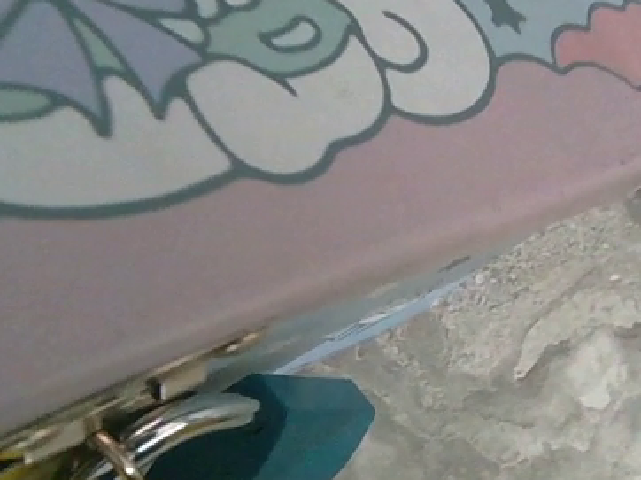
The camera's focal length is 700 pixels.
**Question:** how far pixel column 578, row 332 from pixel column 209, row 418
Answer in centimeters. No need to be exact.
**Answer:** I get 12 centimeters.

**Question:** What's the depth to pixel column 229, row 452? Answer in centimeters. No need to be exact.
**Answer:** Roughly 8 centimeters from the viewpoint.

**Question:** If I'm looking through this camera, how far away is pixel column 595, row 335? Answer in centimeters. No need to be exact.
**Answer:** Looks like 17 centimeters.

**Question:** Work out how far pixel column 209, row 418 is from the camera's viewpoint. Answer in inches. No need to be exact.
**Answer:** It's 3 inches away.

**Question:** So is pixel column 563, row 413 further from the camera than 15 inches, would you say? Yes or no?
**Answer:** No.

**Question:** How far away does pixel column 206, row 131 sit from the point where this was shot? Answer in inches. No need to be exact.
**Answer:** It's 2 inches away.

